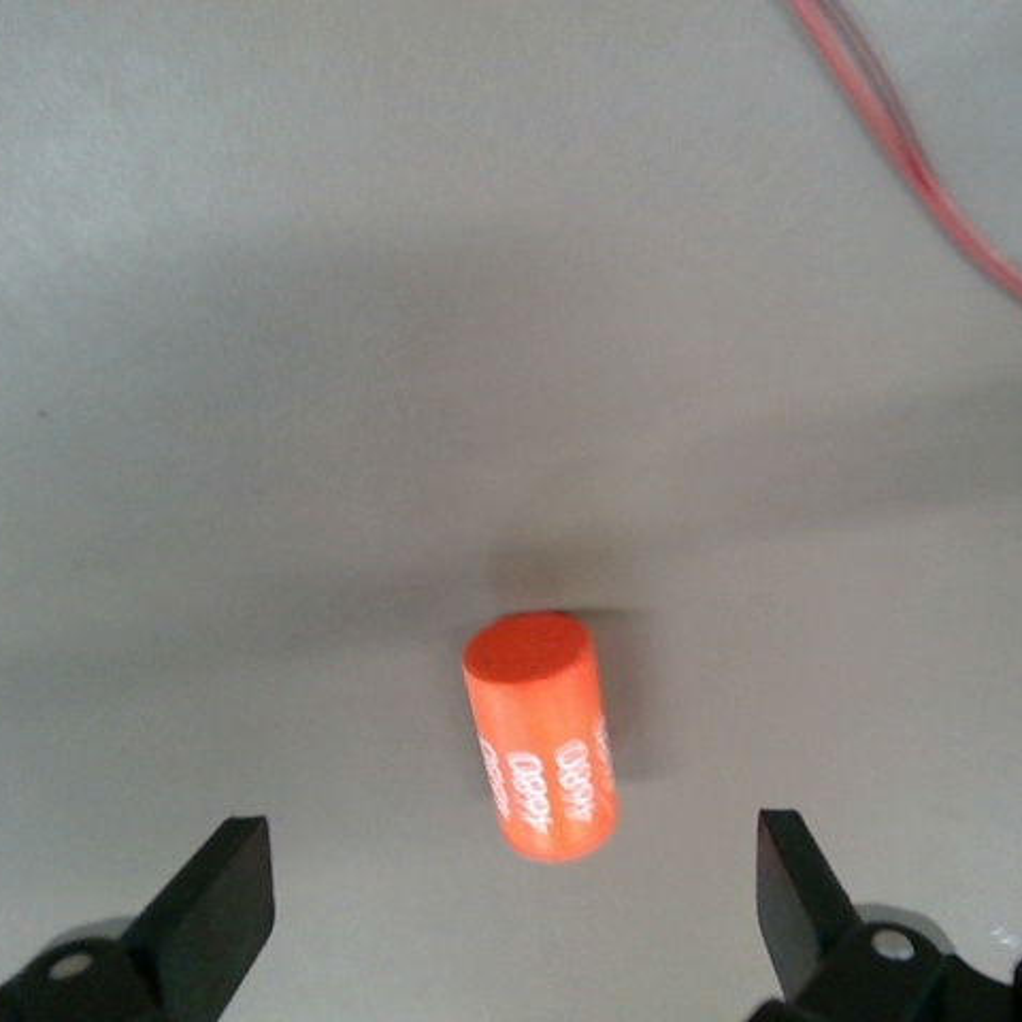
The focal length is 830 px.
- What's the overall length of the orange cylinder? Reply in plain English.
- 9.2 cm.
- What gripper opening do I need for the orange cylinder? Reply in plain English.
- I'd estimate 4.6 cm.
